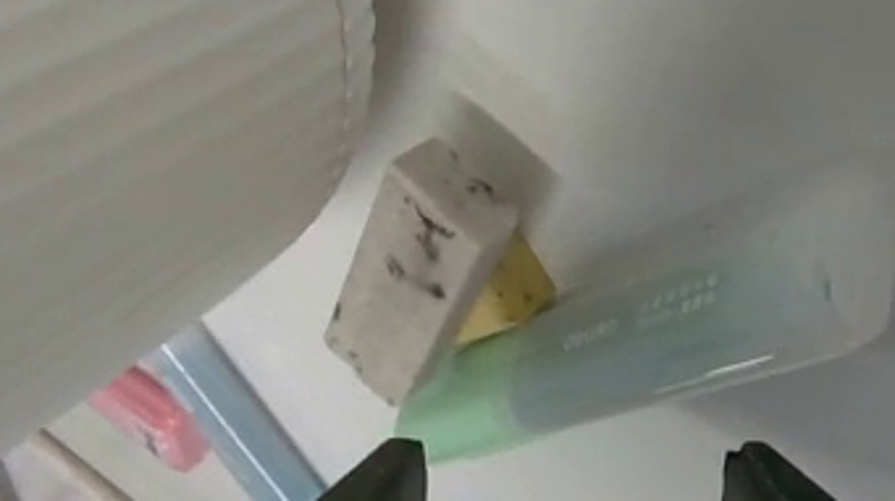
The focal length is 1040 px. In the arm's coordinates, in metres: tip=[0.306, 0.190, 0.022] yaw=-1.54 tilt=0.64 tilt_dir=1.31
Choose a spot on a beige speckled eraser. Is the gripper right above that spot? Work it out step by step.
Beige speckled eraser: pixel (434, 234)
Where the gripper would land: (646, 385)
Gap right in the picture ≈ -0.036 m
Gap up in the picture ≈ 0.017 m
Picture right, in the arm's axes = (cos(yaw), sin(yaw)) = (cos(-1.54), sin(-1.54)) = (0.031, -1.000)
Picture up, in the arm's axes = (-sin(yaw), cos(yaw)) = (1.000, 0.031)
Move = gap right × picture right + gap up × picture up = -0.036 × (0.031, -1.000) + 0.017 × (1.000, 0.031) = (0.016, 0.037) m
New position = tip + move = (0.306, 0.190) + (0.016, 0.037) = (0.322, 0.227) m
Length of the move = √(0.016² + 0.037²) = 0.040 m
Lined up (within 0.02 m)? 0.040 ≥ 0.02, so no
